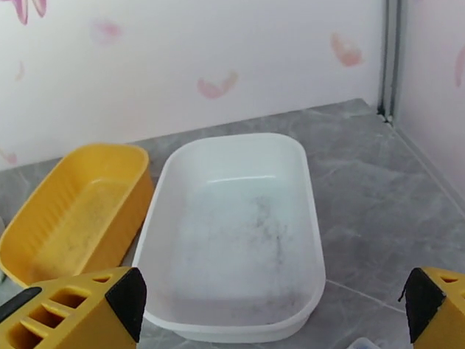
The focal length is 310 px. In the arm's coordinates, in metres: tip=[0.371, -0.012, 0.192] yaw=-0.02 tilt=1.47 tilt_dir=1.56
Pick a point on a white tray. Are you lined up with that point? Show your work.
White tray: pixel (235, 153)
Where the gripper would land if lowered vertically: below the image
Offset right in the image ≈ -0.060 m
Offset up in the image ≈ 0.267 m
Image right, in the arm's axes = (cos(yaw), sin(yaw)) = (cos(-0.02), sin(-0.02)) = (1.000, -0.020)
Image up, in the arm's axes = (-sin(yaw), cos(yaw)) = (0.020, 1.000)
Move = offset right · image right + offset up · image up = -0.060 · (1.000, -0.020) + 0.267 · (0.020, 1.000) = (-0.055, 0.268) m
New position = tip + move = (0.371, -0.012) + (-0.055, 0.268) = (0.316, 0.256) m
Length of the move = √((-0.055)² + 0.268²) = 0.274 m
Lined up (within 0.02 m)? 0.274 ≥ 0.02, so no
